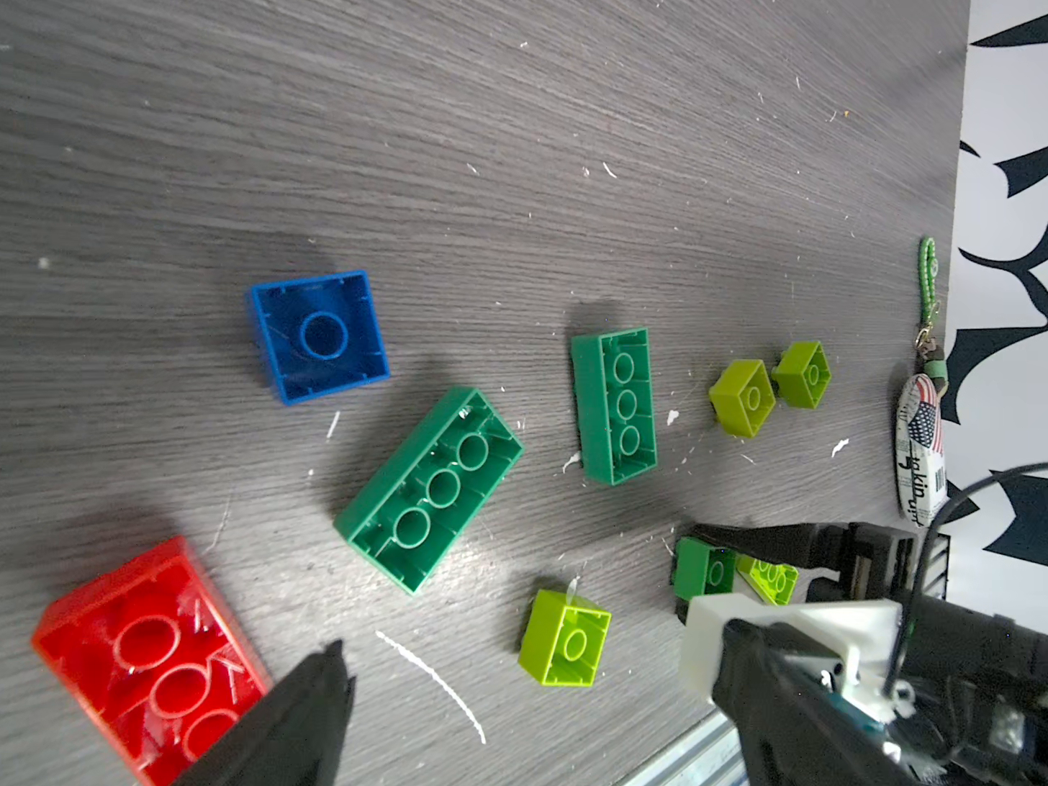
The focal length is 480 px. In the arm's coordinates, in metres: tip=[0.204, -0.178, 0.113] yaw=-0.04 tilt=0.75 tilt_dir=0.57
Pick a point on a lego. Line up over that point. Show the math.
Lego: at (431, 491)
Going straight down, the gripper lands at: (385, 562)
Error right in the image ≈ 0.018 m
Error up in the image ≈ 0.019 m
Image right, in the arm's axes = (cos(yaw), sin(yaw)) = (cos(-0.04), sin(-0.04)) = (0.999, -0.040)
Image up, in the arm's axes = (-sin(yaw), cos(yaw)) = (0.040, 0.999)
Move = error right * image right + error up * image up = 0.018 * (0.999, -0.040) + 0.019 * (0.040, 0.999) = (0.019, 0.018) m
Target = tip + move = (0.204, -0.178) + (0.019, 0.018) = (0.223, -0.160) m
Length of the move = sqrt(0.019^2 + 0.018^2) = 0.026 m
Already lined up (within 0.02 m)? 0.026 >= 0.02, so no
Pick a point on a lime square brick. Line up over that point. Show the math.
Lime square brick: at (564, 638)
Going straight down, the gripper lands at: (385, 562)
Error right in the image ≈ 0.079 m
Error up in the image ≈ -0.051 m
Image right, in the arm's axes = (cos(yaw), sin(yaw)) = (cos(-0.04), sin(-0.04)) = (0.999, -0.040)
Image up, in the arm's axes = (-sin(yaw), cos(yaw)) = (0.040, 0.999)
Move = error right * image right + error up * image up = 0.079 * (0.999, -0.040) + (-0.051) * (0.040, 0.999) = (0.077, -0.054) m
Target = tip + move = (0.204, -0.178) + (0.077, -0.054) = (0.281, -0.232) m
Length of the move = sqrt(0.077^2 + (-0.054)^2) = 0.094 m
Already lined up (within 0.02 m)? 0.094 >= 0.02, so no
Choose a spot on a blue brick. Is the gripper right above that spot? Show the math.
Blue brick: at (319, 336)
Going straight down, the gripper lands at: (385, 562)
Error right in the image ≈ -0.018 m
Error up in the image ≈ 0.067 m
Image right, in the arm's axes = (cos(yaw), sin(yaw)) = (cos(-0.04), sin(-0.04)) = (0.999, -0.040)
Image up, in the arm's axes = (-sin(yaw), cos(yaw)) = (0.040, 0.999)
Move = error right * image right + error up * image up = -0.018 * (0.999, -0.040) + 0.067 * (0.040, 0.999) = (-0.015, 0.068) m
Target = tip + move = (0.204, -0.178) + (-0.015, 0.068) = (0.189, -0.110) m
Length of the move = sqrt((-0.015)^2 + 0.068^2) = 0.070 m
Lined up (within 0.02 m)? 0.070 >= 0.02, so no
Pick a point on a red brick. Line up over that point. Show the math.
Red brick: at (150, 667)
Going straight down, the gripper lands at: (385, 562)
Error right in the image ≈ -0.061 m
Error up in the image ≈ -0.012 m
Image right, in the arm's axes = (cos(yaw), sin(yaw)) = (cos(-0.04), sin(-0.04)) = (0.999, -0.040)
Image up, in the arm's axes = (-sin(yaw), cos(yaw)) = (0.040, 0.999)
Move = error right * image right + error up * image up = -0.061 * (0.999, -0.040) + (-0.012) * (0.040, 0.999) = (-0.061, -0.010) m
Target = tip + move = (0.204, -0.178) + (-0.061, -0.010) = (0.143, -0.188) m
Length of the move = sqrt((-0.061)^2 + (-0.010)^2) = 0.062 m
Already lined up (within 0.02 m)? 0.062 >= 0.02, so no
